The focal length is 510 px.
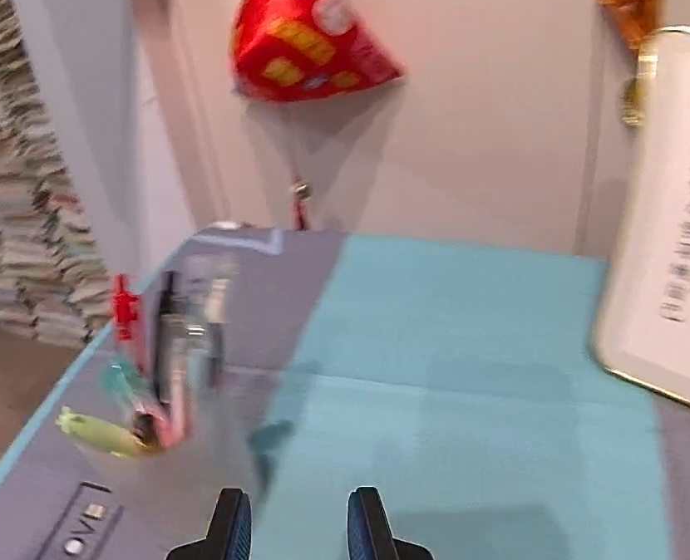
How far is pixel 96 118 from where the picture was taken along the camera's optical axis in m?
0.677

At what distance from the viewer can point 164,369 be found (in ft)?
0.714

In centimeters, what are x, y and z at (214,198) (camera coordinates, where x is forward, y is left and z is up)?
(78.2, 20.1, 13.2)

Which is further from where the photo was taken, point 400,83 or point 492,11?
point 400,83

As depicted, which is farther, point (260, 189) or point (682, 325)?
point (260, 189)

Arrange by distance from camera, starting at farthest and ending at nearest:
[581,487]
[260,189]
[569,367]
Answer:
1. [260,189]
2. [569,367]
3. [581,487]

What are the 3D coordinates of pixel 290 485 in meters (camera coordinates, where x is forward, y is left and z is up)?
(0.270, 0.030, -0.115)

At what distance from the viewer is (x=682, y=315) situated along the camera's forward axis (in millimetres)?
283

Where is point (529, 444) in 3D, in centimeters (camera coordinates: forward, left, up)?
(27.8, -11.1, -9.3)

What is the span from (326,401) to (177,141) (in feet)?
1.684

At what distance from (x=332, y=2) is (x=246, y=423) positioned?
0.437 m

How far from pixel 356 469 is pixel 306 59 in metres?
0.401

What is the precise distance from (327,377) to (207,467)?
14.2cm

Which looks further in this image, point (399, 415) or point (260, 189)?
point (260, 189)

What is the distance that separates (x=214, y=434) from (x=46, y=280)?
112.3 cm

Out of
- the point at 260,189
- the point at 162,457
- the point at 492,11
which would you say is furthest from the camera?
the point at 260,189

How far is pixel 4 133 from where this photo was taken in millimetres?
876

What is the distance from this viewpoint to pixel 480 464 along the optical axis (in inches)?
10.63

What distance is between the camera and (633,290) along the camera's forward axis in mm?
302

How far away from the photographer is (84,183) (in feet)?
2.507

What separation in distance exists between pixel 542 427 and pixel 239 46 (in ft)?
1.403

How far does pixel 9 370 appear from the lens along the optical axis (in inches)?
46.43

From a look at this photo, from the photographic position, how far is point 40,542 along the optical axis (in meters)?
0.239
